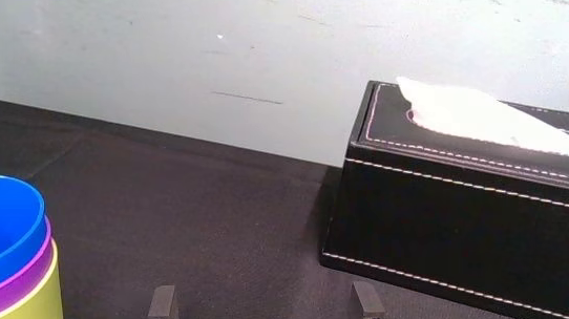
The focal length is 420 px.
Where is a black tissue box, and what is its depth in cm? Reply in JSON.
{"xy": [450, 217], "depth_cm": 23.5}
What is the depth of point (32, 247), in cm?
14.2
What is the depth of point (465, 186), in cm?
22.2
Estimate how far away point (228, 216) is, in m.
0.330
